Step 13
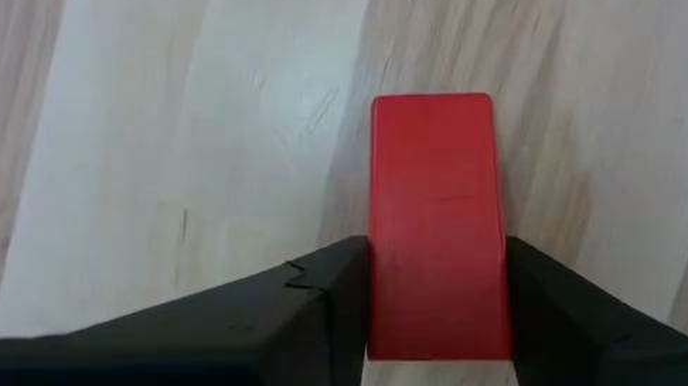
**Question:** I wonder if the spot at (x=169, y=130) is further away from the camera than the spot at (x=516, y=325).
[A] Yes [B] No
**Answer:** [A] Yes

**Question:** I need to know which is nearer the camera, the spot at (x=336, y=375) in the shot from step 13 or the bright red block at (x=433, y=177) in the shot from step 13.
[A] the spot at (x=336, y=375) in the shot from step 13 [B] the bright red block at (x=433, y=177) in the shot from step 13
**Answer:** [A] the spot at (x=336, y=375) in the shot from step 13

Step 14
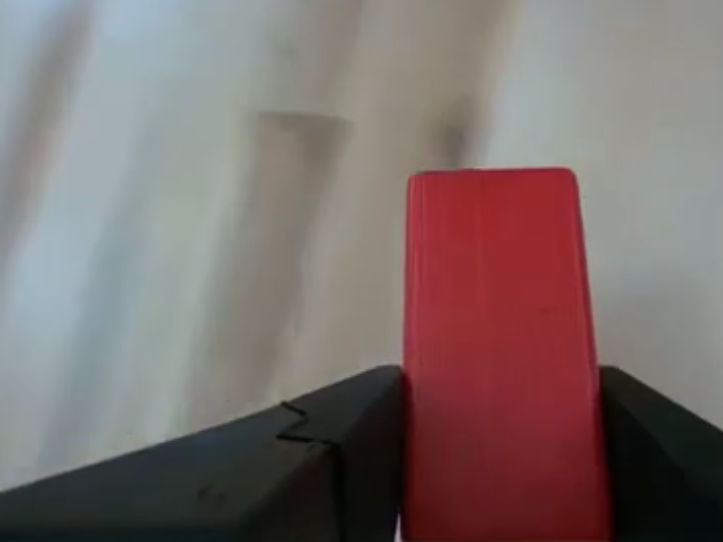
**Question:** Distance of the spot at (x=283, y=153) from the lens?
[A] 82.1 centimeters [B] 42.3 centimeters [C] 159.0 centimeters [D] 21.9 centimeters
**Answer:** [D] 21.9 centimeters

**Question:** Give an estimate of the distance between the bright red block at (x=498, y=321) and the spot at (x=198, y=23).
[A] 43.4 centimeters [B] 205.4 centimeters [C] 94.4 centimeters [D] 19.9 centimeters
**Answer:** [D] 19.9 centimeters

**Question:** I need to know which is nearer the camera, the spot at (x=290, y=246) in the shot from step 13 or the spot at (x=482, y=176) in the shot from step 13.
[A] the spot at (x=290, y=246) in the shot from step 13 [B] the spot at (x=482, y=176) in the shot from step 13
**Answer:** [B] the spot at (x=482, y=176) in the shot from step 13

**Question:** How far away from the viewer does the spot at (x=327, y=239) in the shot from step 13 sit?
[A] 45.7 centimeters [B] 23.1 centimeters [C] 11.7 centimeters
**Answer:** [C] 11.7 centimeters

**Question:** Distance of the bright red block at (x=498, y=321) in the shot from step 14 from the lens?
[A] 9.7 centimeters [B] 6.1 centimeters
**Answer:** [A] 9.7 centimeters

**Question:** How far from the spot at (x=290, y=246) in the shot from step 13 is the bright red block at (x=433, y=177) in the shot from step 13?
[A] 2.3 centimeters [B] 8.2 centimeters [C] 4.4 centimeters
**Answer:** [C] 4.4 centimeters

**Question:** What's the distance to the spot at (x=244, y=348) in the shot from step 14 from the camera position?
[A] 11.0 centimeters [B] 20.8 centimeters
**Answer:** [B] 20.8 centimeters

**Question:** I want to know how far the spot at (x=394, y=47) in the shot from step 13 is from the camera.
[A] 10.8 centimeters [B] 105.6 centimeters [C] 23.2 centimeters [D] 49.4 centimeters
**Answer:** [A] 10.8 centimeters

